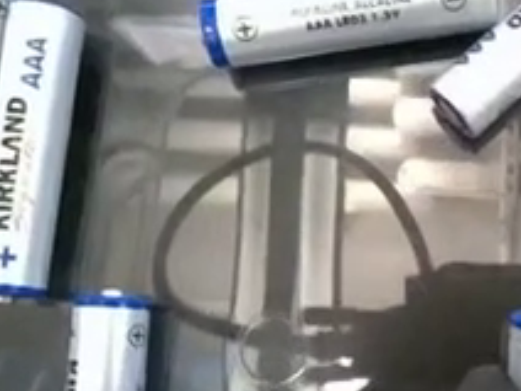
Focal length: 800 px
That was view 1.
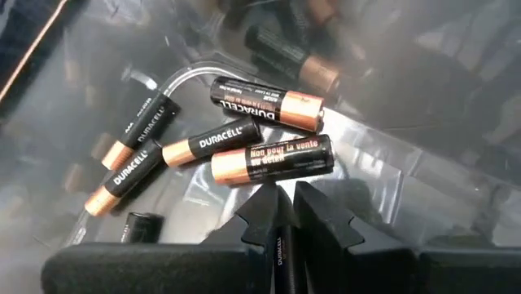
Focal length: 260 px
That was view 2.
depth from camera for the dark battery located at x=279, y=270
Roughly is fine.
8cm
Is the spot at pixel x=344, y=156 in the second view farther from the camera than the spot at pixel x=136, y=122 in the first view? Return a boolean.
False
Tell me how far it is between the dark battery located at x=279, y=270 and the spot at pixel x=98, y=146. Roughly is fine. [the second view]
11cm
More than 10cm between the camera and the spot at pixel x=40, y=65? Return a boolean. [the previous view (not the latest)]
True
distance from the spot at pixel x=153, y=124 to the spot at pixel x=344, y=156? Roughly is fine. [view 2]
9cm
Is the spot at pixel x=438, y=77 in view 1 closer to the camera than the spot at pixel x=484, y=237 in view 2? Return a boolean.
False
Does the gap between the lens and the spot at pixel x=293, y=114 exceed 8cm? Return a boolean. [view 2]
True
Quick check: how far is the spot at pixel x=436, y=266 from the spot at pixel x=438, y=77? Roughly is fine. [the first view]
3cm
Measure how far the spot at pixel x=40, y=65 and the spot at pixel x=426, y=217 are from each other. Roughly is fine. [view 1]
6cm
